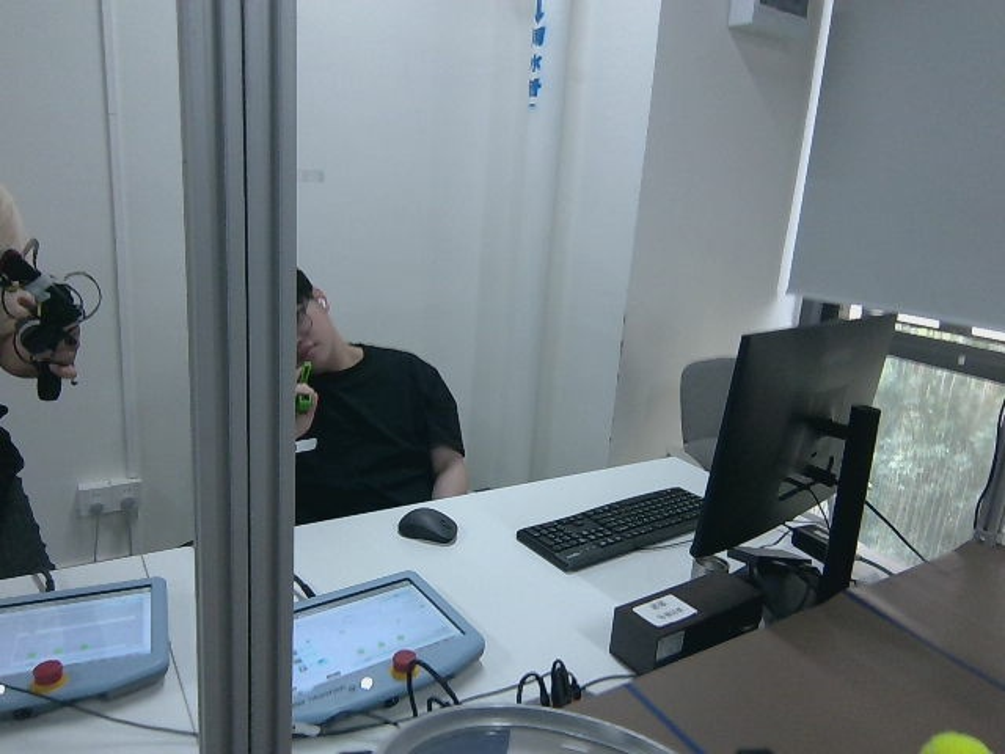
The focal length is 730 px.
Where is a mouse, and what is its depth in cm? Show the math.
Location: (424, 525)
Opposite edges: (400, 519), (456, 530)
Size in pixels = √((456 - 400)² + (530 - 519)²) = 57 px
Actual size ≈ 10.1 cm
Depth = focal length × actual size / size in pixels = 730 × 10.1 / 57 = 129.4 cm
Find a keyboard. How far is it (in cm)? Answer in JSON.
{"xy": [581, 541], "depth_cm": 128.1}
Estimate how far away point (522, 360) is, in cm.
267.4
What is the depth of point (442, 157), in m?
2.594
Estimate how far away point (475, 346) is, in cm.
286.8
